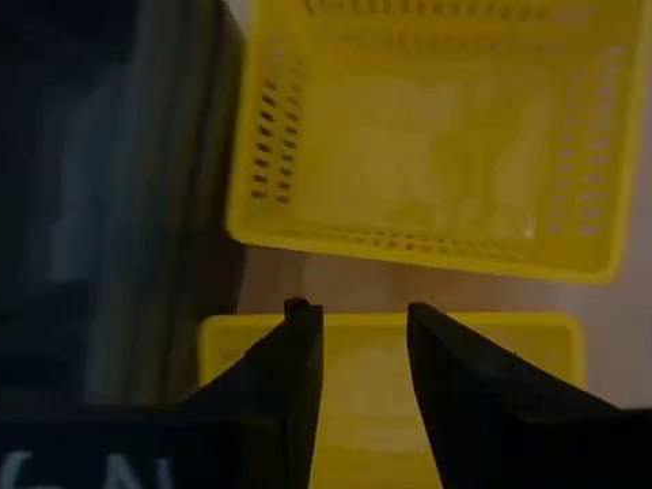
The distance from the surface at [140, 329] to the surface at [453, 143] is 17.3 centimeters.
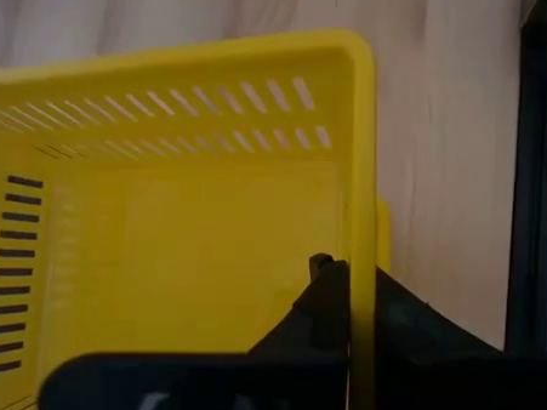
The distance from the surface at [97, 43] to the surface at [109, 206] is 20.6 centimeters.
